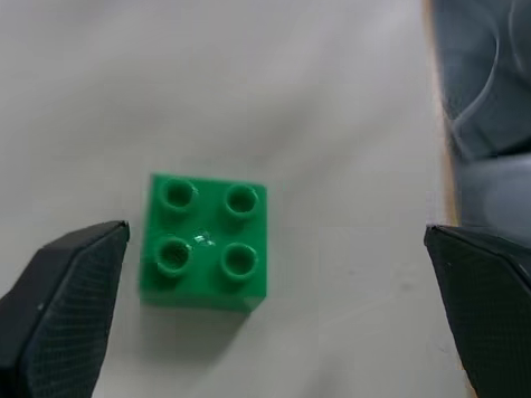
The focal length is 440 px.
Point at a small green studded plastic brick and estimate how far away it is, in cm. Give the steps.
Location: (204, 258)
Edges: (201, 307), (209, 179)
Span in the image = √((209 − 201)² + (307 − 179)²) = 128 px
True span ≈ 3.4 cm
Depth = focal length × true span / span in the image = 440 × 3.4 / 128 = 11.7 cm
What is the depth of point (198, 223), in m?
0.115
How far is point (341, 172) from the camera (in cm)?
14.2
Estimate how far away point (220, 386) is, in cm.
11.3
